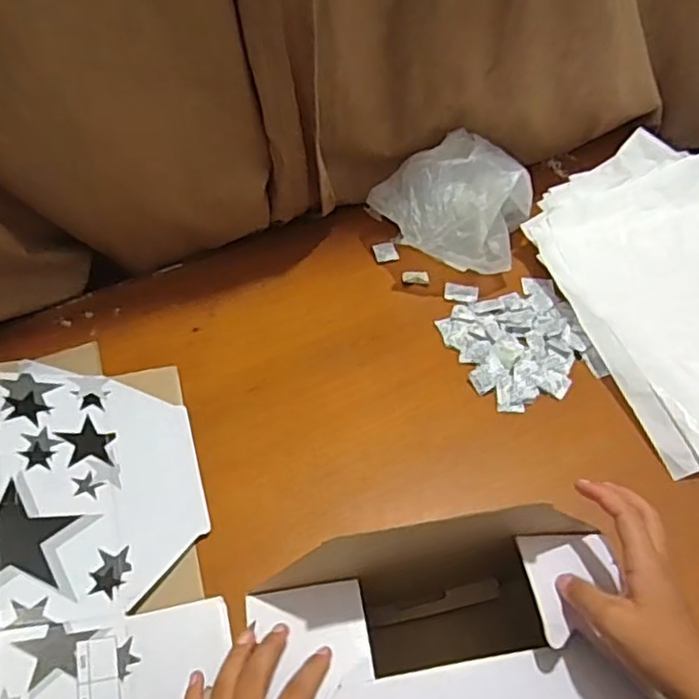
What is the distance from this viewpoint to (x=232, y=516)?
2.080 feet

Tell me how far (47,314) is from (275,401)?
315mm

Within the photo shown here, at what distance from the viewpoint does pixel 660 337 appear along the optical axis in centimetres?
72.8

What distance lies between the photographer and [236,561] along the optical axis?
0.61 meters

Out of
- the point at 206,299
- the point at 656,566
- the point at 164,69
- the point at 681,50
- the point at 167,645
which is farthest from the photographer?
the point at 681,50

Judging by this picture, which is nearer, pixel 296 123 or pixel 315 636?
pixel 315 636

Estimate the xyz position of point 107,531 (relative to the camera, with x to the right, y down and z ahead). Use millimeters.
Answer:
(-225, 169, 602)

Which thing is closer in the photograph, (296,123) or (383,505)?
(383,505)

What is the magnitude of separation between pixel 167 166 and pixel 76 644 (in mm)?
483

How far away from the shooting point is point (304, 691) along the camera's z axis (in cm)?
42.2

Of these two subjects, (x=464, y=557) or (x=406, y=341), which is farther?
(x=406, y=341)

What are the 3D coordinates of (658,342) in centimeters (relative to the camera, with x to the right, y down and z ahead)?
(34.3, -0.7, 72.2)

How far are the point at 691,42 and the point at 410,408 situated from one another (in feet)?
2.21

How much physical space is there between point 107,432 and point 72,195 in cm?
26.0

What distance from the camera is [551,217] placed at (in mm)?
835

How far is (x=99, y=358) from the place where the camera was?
2.486 feet

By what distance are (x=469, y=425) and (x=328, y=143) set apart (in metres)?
0.38

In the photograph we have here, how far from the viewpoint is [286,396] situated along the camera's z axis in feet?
2.39

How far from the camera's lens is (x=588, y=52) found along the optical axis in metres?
0.80

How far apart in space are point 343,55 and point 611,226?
0.39 metres

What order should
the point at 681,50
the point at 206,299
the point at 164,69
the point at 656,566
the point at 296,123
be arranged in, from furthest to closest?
the point at 681,50, the point at 206,299, the point at 296,123, the point at 164,69, the point at 656,566

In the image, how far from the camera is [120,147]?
68.4 centimetres

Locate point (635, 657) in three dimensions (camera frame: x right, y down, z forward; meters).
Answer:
(0.176, 0.190, 0.392)
